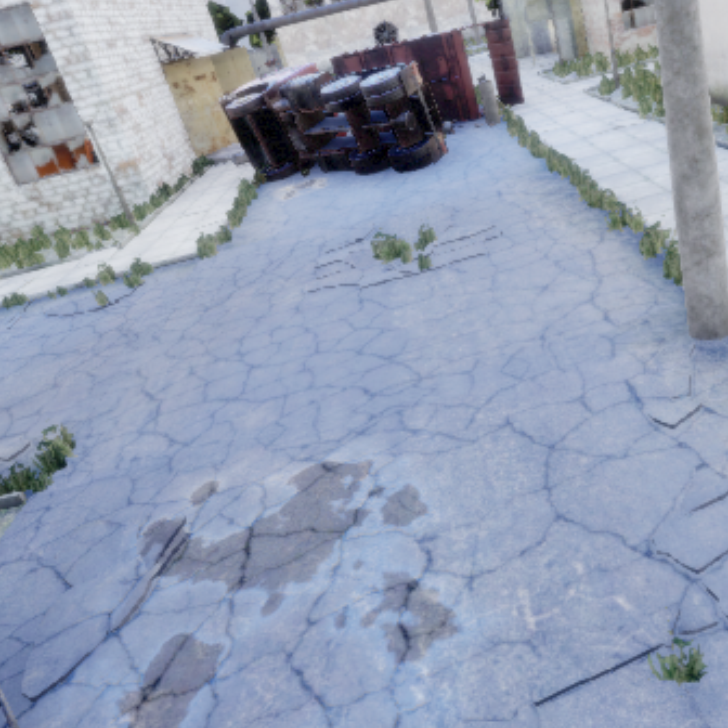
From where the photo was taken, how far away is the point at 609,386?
742cm

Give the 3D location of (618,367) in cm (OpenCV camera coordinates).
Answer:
(296, 3, 769)

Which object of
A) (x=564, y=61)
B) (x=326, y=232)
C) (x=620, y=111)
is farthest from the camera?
(x=564, y=61)

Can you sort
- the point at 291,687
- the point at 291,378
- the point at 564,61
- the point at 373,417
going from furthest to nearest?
1. the point at 564,61
2. the point at 291,378
3. the point at 373,417
4. the point at 291,687

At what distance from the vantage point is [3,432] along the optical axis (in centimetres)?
1134

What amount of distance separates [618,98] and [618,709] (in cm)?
2086

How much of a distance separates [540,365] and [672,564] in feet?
11.3

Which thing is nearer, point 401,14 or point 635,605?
point 635,605

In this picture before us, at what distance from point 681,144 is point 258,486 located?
5.79m

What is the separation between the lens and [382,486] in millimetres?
7231

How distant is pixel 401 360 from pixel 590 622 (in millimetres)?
4953

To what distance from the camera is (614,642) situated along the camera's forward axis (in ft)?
15.8

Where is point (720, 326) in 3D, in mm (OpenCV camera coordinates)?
(4110, -430, 7437)

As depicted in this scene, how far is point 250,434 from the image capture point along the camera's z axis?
900cm

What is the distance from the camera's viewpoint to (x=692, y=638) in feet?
15.3

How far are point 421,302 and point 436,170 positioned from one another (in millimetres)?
8993

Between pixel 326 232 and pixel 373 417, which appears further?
pixel 326 232

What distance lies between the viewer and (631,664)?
184 inches

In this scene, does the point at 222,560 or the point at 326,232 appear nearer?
the point at 222,560

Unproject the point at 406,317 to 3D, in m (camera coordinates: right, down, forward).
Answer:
(0.70, -0.75, 10.67)

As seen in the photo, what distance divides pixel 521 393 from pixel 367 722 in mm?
3922

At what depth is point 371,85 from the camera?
1807cm

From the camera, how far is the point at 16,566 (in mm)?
8110
